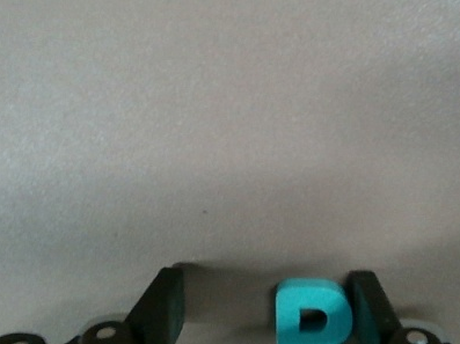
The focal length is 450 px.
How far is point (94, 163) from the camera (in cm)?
15.3
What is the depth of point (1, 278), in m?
0.156
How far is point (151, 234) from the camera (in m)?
0.153
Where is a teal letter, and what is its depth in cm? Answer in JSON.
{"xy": [298, 294], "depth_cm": 14.3}
